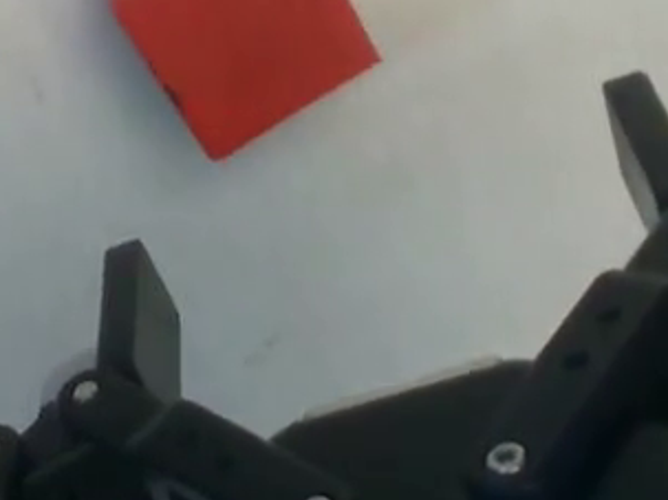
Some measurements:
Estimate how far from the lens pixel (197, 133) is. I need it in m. That's 0.336 m.
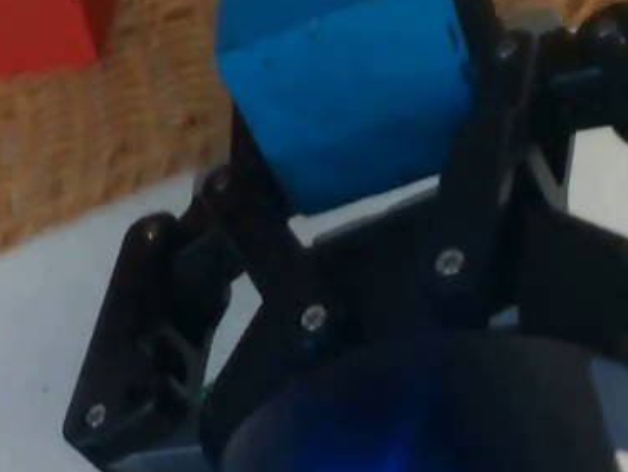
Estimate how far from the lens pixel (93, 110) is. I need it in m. That's 0.346 m.
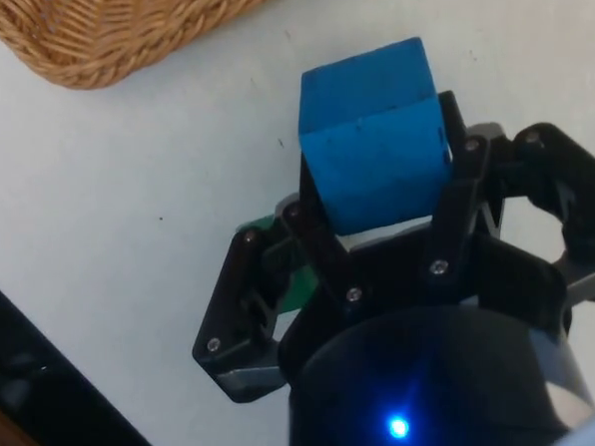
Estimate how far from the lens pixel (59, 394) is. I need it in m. That's 1.678 m.
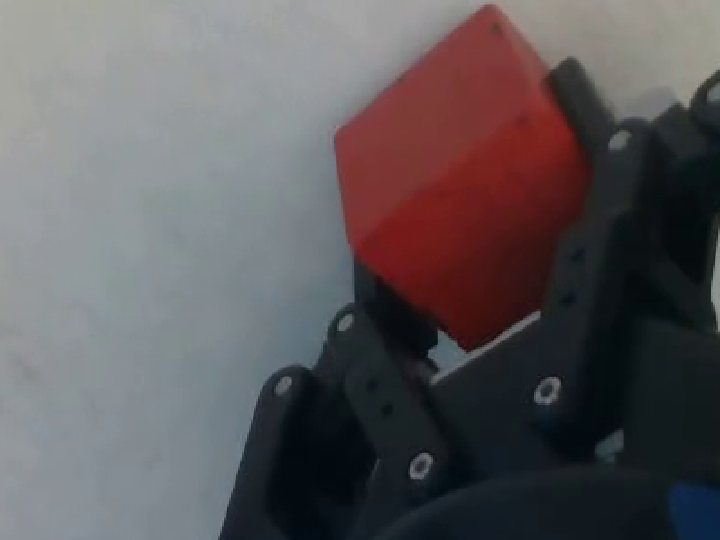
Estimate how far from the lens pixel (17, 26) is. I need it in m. That's 0.263 m.
